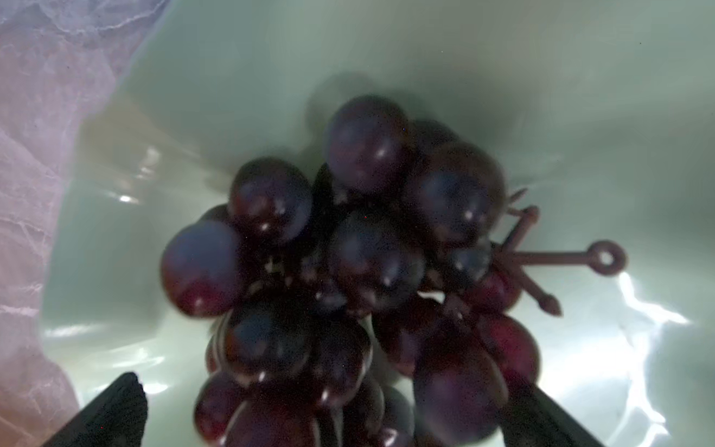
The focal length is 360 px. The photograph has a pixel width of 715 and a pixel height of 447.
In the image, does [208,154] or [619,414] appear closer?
[208,154]

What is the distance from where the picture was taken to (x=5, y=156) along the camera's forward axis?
18.7 centimetres

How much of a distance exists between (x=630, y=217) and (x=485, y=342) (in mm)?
52

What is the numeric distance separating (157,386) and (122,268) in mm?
42

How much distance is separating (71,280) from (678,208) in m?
0.155

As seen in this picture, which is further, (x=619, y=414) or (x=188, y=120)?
(x=619, y=414)

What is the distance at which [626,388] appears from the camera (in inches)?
4.65

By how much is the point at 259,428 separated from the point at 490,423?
0.044 m

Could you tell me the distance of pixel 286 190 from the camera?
7.4 cm

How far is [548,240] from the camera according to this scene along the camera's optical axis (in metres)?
0.109

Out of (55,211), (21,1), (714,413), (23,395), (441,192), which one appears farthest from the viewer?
(23,395)

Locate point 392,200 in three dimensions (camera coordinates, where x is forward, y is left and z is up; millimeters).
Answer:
(72, -6, 4)

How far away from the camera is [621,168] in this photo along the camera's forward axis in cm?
9.7

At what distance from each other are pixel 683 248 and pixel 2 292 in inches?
13.92

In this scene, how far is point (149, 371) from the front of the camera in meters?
0.112

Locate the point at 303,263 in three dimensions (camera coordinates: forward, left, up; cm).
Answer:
(8.0, 1.2, -0.8)

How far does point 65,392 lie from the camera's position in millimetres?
246

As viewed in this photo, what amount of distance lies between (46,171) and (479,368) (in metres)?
0.222

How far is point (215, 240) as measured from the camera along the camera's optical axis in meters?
0.068

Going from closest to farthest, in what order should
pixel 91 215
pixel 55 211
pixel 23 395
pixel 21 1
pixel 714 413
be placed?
pixel 91 215
pixel 714 413
pixel 21 1
pixel 55 211
pixel 23 395

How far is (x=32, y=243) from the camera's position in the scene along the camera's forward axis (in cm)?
20.4

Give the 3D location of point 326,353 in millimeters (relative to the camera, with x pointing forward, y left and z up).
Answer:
(83, 7, -26)

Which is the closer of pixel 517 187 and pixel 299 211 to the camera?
pixel 299 211
